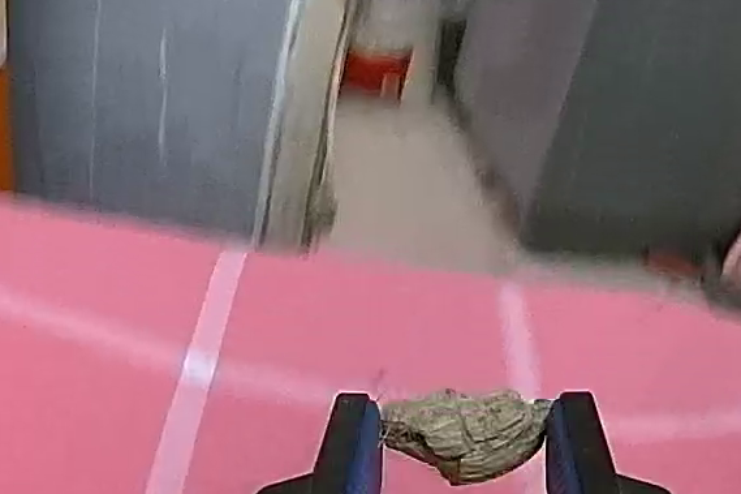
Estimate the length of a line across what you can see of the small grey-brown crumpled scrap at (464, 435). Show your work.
Physical size ≈ 1.5 cm
Endpoints: (463, 485), (465, 394)
Apparent size = √((465 - 463)² + (485 - 394)²) = 91 px
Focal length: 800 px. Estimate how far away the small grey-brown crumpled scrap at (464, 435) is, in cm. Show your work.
Depth = focal length × physical size / apparent size = 800 × 1.5 / 91 = 13.2 cm
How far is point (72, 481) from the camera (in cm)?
18.2
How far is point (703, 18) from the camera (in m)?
1.038
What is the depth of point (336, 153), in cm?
136.6
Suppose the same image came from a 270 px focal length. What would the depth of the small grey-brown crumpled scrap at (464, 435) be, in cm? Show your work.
Depth = focal length × physical size / apparent size = 270 × 1.5 / 91 = 4.5 cm
